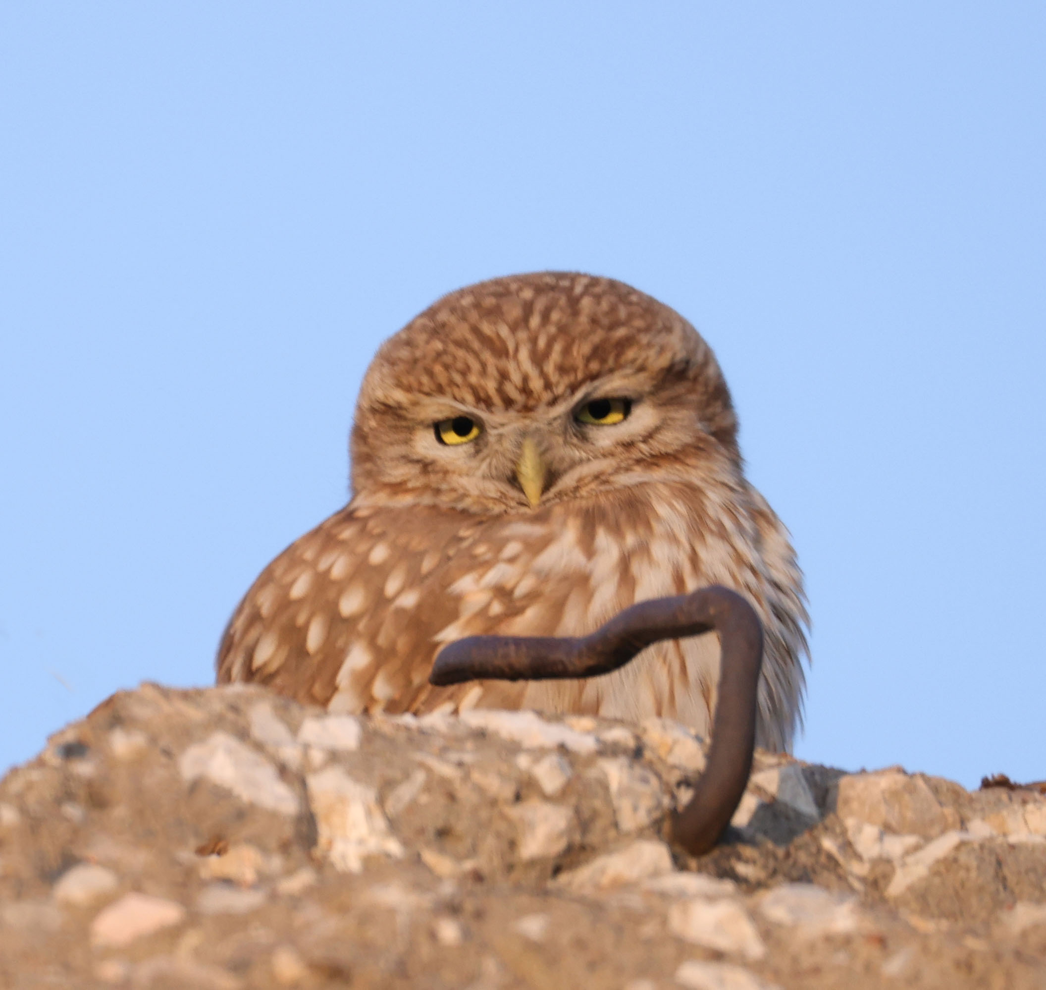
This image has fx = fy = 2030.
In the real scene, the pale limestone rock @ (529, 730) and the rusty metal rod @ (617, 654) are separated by 3.1 centimeters, point to point.
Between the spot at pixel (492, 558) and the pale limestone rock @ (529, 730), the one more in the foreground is the pale limestone rock @ (529, 730).
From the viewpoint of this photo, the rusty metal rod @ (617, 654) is 38.1 centimeters away.
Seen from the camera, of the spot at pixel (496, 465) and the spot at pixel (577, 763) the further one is the spot at pixel (496, 465).
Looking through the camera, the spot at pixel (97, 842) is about 35.4 centimeters away.
